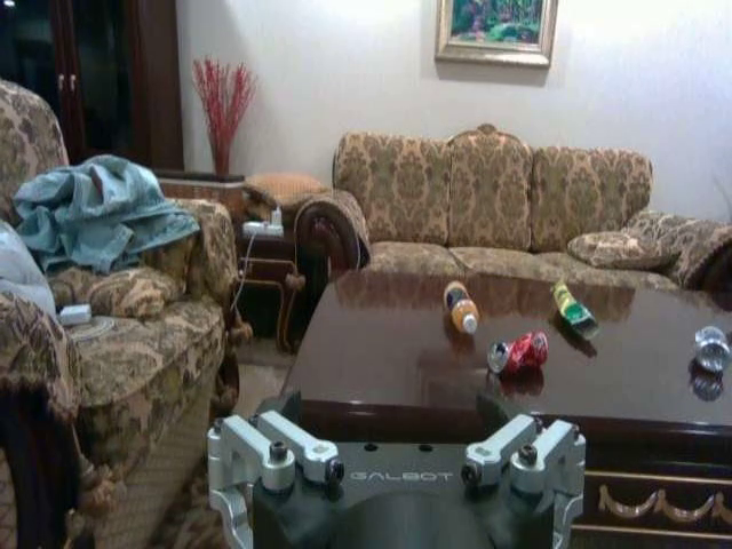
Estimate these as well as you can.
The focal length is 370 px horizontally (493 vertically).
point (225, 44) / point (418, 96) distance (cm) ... 132.9
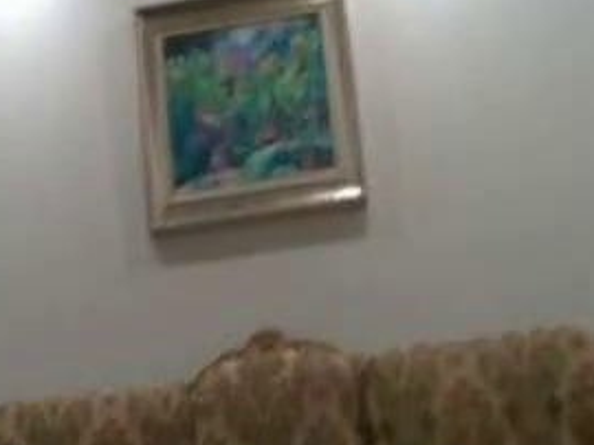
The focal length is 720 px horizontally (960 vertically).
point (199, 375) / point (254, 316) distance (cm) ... 24.7
